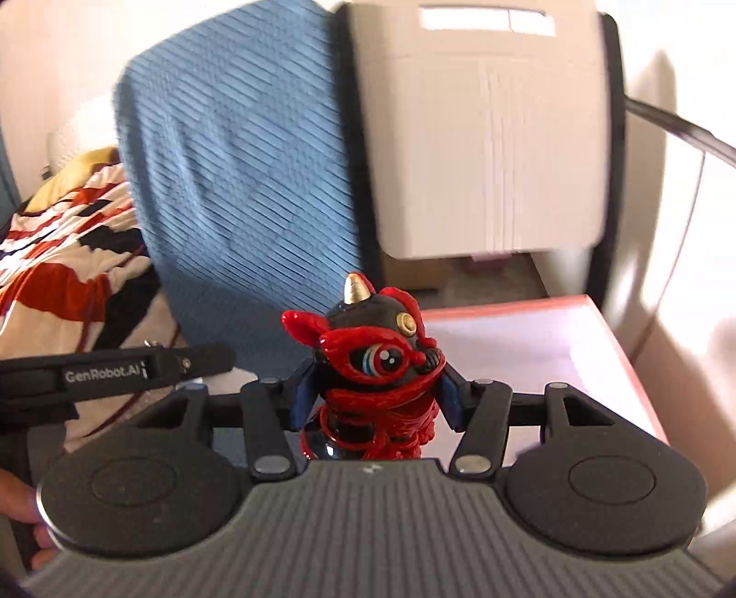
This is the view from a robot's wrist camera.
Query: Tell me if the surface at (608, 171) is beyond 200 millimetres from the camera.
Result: yes
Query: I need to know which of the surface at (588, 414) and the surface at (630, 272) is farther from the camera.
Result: the surface at (630, 272)
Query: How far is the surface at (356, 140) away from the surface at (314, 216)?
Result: 109 millimetres
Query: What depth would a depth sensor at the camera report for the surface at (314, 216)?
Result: 403 millimetres
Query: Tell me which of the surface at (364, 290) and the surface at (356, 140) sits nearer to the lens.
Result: the surface at (364, 290)
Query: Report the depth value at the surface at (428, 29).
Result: 266 millimetres
